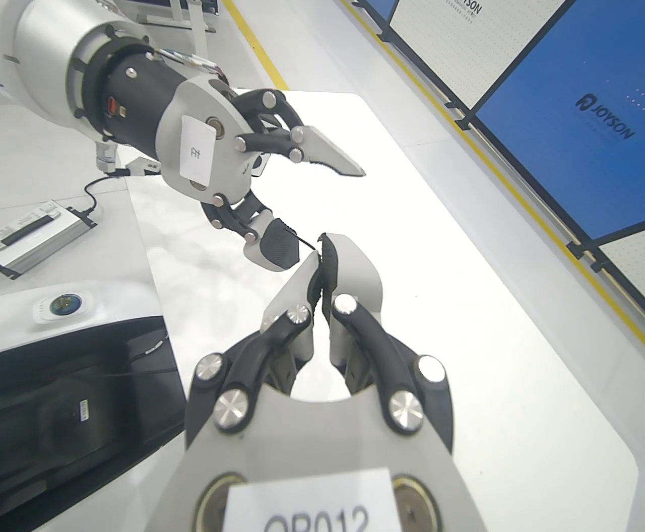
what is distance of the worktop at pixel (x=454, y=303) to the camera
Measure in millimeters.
Its depth is about 409 millimeters.
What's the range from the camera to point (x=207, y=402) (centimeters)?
I'd say 6.4 centimeters.
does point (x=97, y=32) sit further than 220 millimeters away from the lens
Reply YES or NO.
NO
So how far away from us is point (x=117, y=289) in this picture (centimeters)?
Looks like 49.8 centimeters.
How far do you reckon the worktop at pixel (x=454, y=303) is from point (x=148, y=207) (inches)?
I'd say 20.4 inches.
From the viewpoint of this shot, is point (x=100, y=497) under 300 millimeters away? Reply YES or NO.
NO
